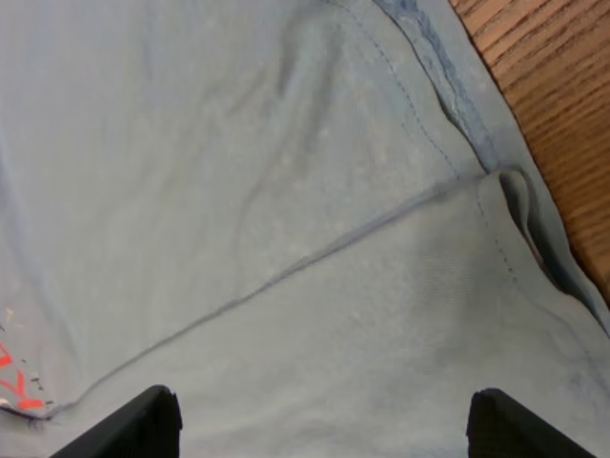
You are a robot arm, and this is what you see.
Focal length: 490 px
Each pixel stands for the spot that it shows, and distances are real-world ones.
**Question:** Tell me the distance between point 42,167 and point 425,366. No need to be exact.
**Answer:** 9 inches

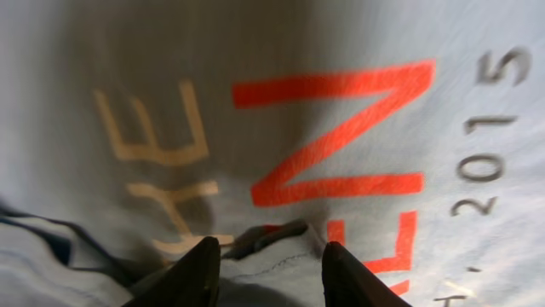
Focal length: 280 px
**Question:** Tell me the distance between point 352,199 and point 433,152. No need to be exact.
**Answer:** 1 inch

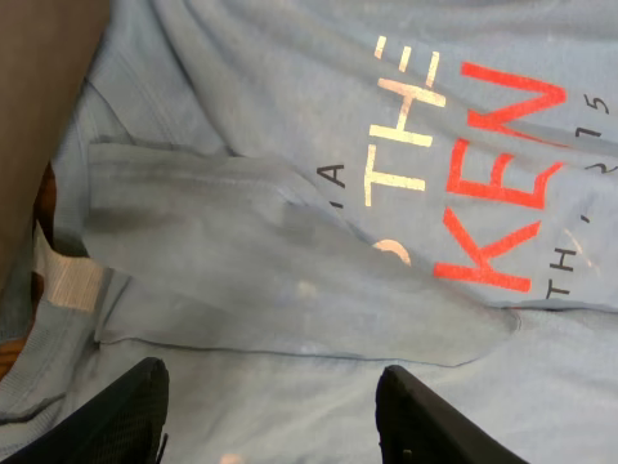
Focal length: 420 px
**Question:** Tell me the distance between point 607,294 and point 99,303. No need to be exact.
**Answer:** 11 inches

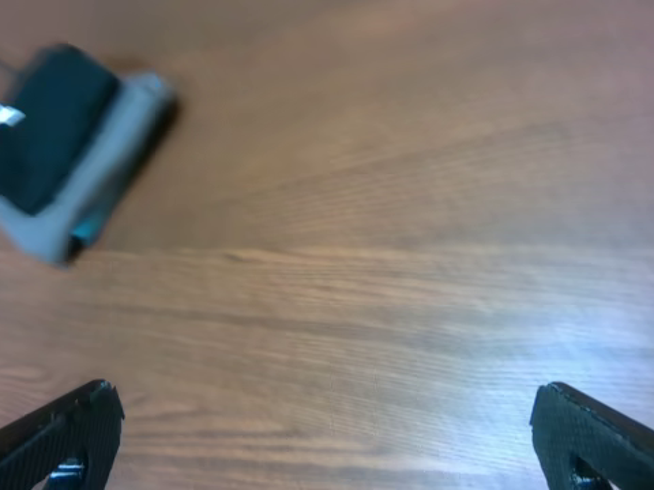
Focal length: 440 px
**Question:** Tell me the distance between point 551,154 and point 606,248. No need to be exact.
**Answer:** 4 inches

